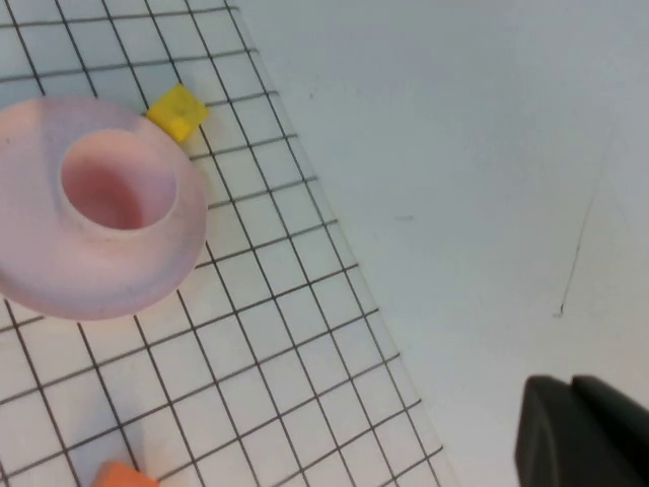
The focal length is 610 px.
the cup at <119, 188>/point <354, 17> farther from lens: Point <354, 17>
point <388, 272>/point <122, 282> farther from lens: Point <388, 272>
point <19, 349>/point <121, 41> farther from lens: Point <121, 41>
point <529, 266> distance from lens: 55.6 centimetres
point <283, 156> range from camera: 56.8 centimetres
